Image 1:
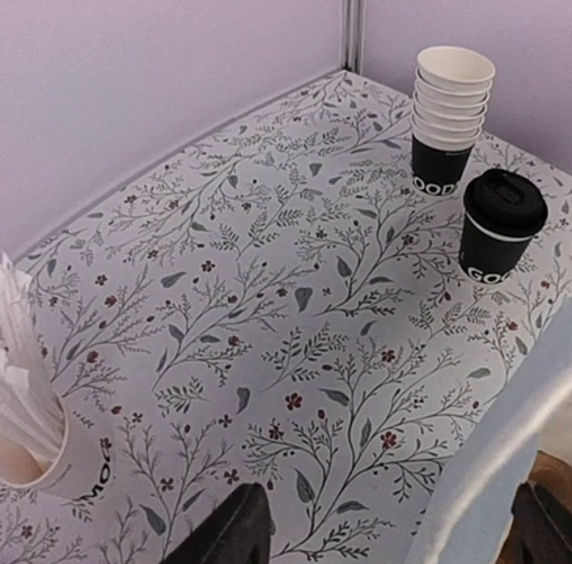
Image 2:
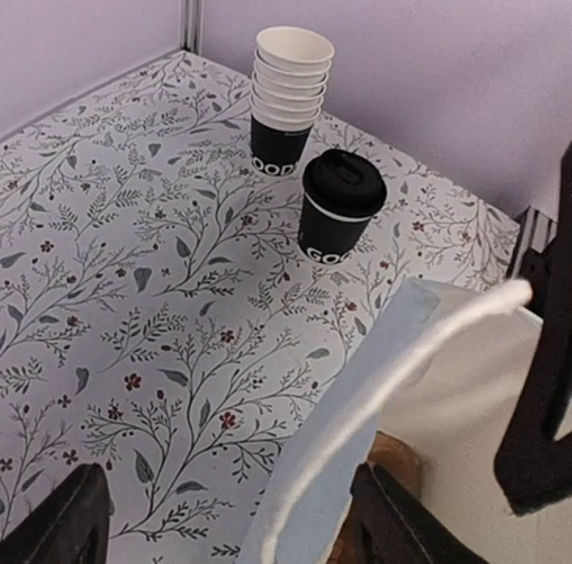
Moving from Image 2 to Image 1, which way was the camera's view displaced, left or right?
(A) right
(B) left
(B) left
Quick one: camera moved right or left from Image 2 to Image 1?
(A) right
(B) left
(B) left
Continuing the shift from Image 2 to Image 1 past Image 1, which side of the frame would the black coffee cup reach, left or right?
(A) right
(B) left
(A) right
